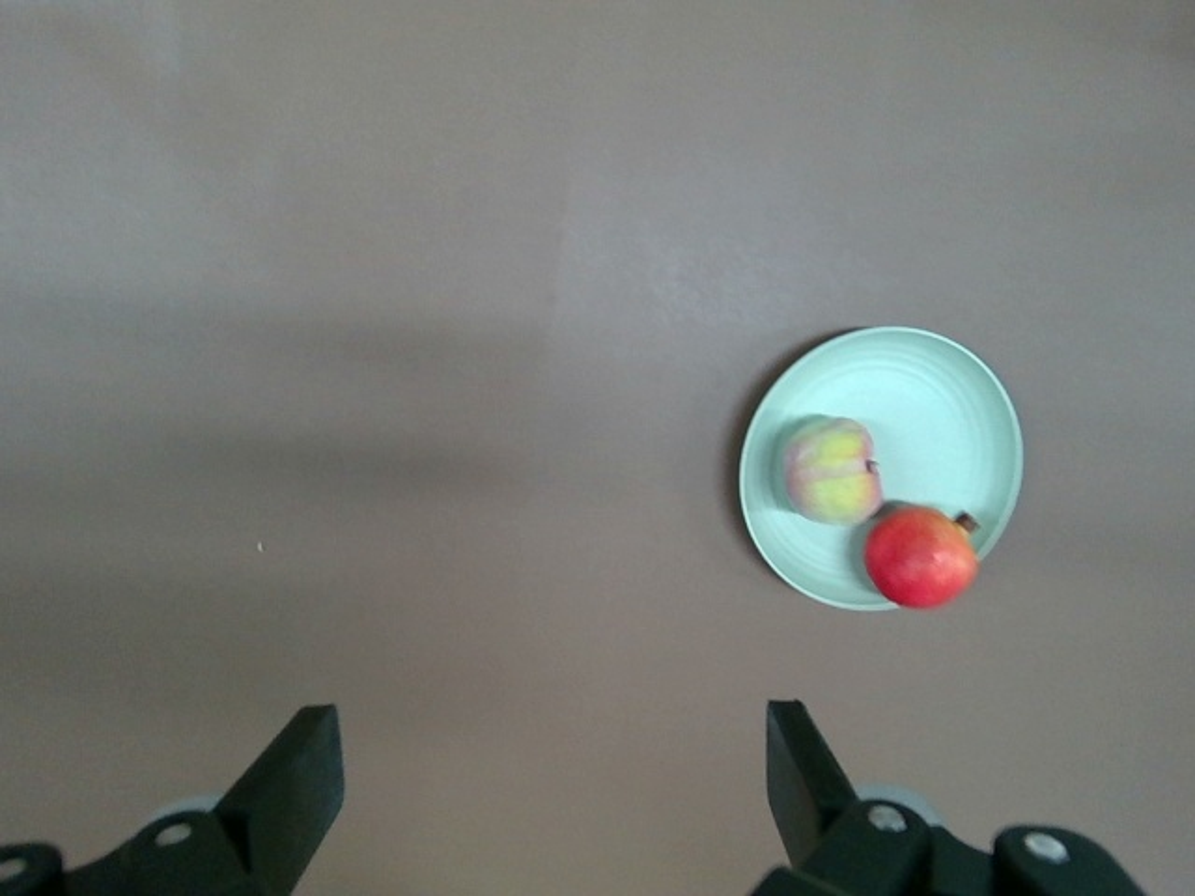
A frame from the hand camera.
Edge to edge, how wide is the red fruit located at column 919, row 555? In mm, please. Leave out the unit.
78
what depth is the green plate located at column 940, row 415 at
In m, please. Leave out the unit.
0.576
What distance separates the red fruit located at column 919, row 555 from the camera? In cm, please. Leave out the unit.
53.3
